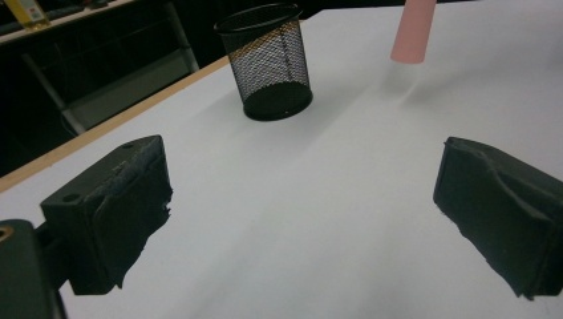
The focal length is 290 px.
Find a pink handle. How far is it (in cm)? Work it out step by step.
Location: (413, 32)
Edges: (399, 27), (429, 33)
Apparent span = sqrt((429 - 399)^2 + (33 - 27)^2) = 31 px
Actual span ≈ 2.7 cm
Distance from the camera = focal length * actual span / apparent span = 290 * 2.7 / 31 = 25.3 cm
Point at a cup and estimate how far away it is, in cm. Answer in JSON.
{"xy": [259, 32], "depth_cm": 25.9}
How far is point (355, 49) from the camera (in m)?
0.43
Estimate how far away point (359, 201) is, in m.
0.20
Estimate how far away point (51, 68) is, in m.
1.35
